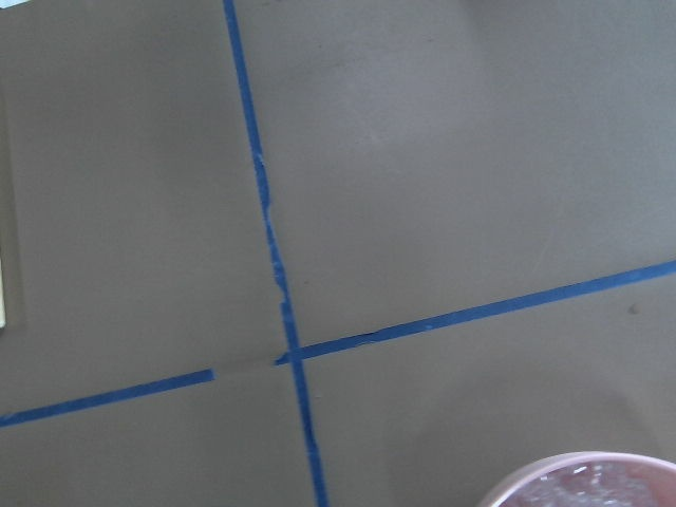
Tell me how far into the scene pixel (373,330) sits, measured from the camera. (in inches)

16 inches.

Distance between pixel (540,131) and pixel (49,174) please
(in inches)

18 inches.

how far between pixel (373,330) and pixel (131,394)
(in inches)

9 inches.

Tell me the distance from the viewpoint to pixel (337,170). (in inches)

17 inches.

From this vantage point, how far off is pixel (540,131) in inches?

16 inches.

Measure how far pixel (12,472) and pixel (337,170) are from each other. (in inches)

15 inches.

What distance is pixel (131,394) from the camera at in inches?

17 inches.

So is pixel (12,472) further from the camera than 8 inches, would you say? Write 1 for yes and 0 for no.

1

